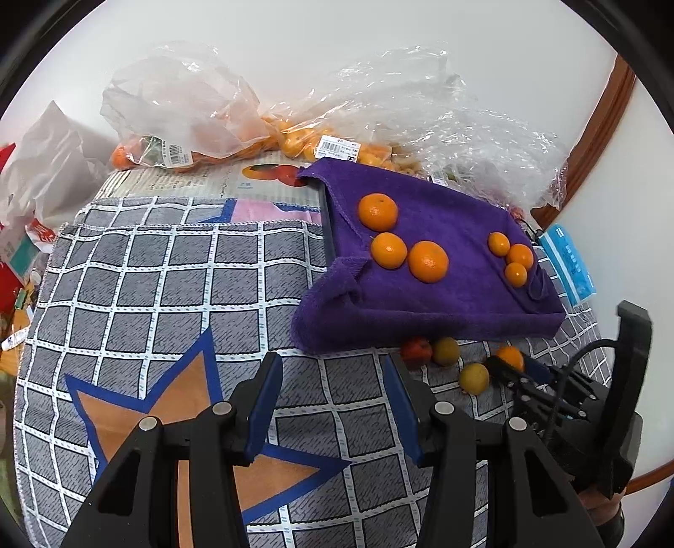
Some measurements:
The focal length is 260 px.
[request] The surface at [307, 302] is how far from the surface at [384, 119]? Measure in inches. Number only.
[reply] 12.0
[request] In this image, which is closer: the surface at [314, 321] or the surface at [316, 114]?
[reply] surface at [314, 321]
[request] Tell me how far into the scene the surface at [307, 302] sits, measured from the camera. Measure in inches. Number only.
[reply] 6.2
[request] How far is the surface at [128, 206] located from the surface at [316, 114]? Measure in inches. Number only.
[reply] 10.2
[request] Could you check which is nearer to the camera, the surface at [128, 206] or the surface at [137, 328]?
[reply] surface at [137, 328]
[request] distance camera the surface at [384, 119]
Measure in inches. Number only.
[reply] 12.0
